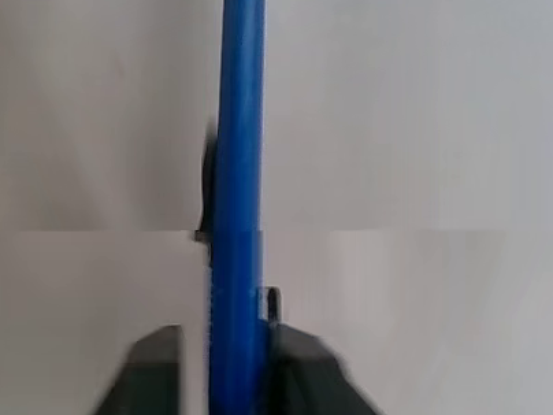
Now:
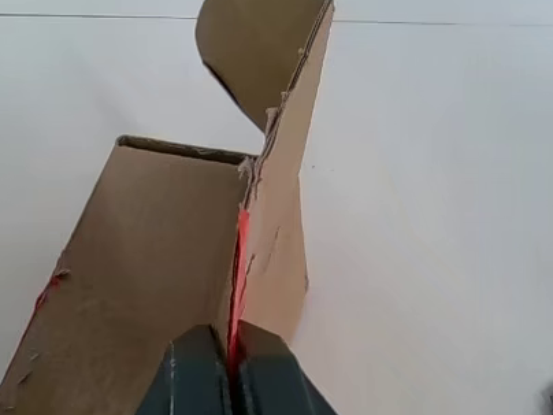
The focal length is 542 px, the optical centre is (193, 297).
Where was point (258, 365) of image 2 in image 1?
on the gripper
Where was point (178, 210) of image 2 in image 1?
out of view
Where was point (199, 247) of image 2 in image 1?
out of view
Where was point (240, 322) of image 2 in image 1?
on the gripper
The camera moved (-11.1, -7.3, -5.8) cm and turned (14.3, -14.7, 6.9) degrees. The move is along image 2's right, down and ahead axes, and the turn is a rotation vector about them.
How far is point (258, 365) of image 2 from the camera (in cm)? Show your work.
Same point in image 1: it moves with the camera, so can't triangulate
Depth ≈ 7.5 cm
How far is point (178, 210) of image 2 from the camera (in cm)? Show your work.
Same point in image 1: out of view, so can't triangulate
Depth ≈ 14.3 cm
